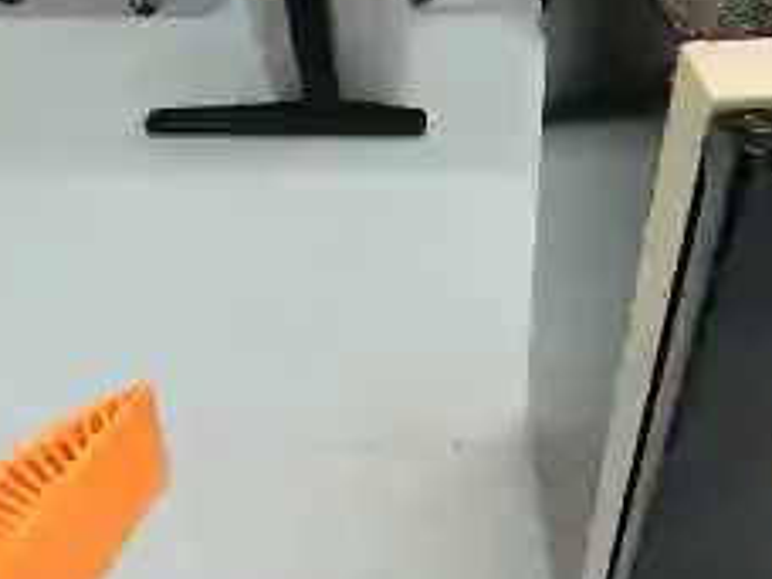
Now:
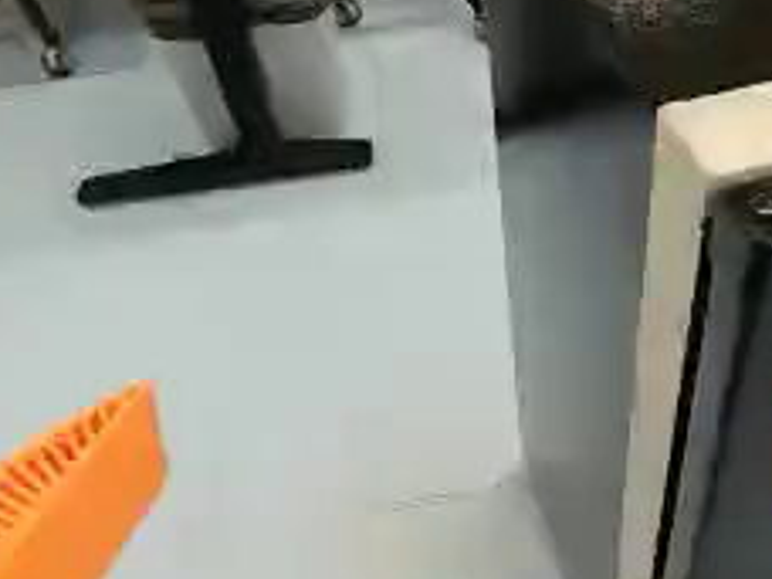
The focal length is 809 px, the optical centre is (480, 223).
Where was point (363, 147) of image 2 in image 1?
[419, 116]
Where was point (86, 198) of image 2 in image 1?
[153, 128]
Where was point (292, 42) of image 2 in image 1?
[366, 8]
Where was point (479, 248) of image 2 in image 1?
[513, 224]
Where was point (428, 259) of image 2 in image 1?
[463, 227]
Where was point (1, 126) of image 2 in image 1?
[84, 52]
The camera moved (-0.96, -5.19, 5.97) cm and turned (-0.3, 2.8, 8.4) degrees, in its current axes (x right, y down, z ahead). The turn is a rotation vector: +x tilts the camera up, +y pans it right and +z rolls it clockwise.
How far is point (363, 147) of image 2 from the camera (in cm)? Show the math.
In image 1: (419, 116)
Lens distortion: small
With the camera's turn undone = (419, 116) rotated by (0.3, -2.8, -8.4) degrees = (364, 124)
Parallax in y = 124 - 147 = -23 px
Pixels from centre = 124 - 223 = -99 px
Depth = (focal length * move down - pixels from centre * move ahead) / parallax = (809 * (-5.19) - (-99) * 5.97) / (-23) = (-4198.71 - (-591.03)) / (-23) = -3607.68 / (-23) = 156.9 cm
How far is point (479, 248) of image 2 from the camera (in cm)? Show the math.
In image 1: (513, 224)
Lens distortion: small
With the camera's turn undone = (513, 224) rotated by (0.3, -2.8, -8.4) degrees = (473, 218)
Parallax in y = 218 - 248 = -30 px
Pixels from centre = 218 - 223 = -5 px
Depth = (focal length * move down - pixels from centre * move ahead) / parallax = (809 * (-5.19) - (-5) * 5.97) / (-30) = (-4198.71 - (-29.85)) / (-30) = -4168.86 / (-30) = 139.0 cm
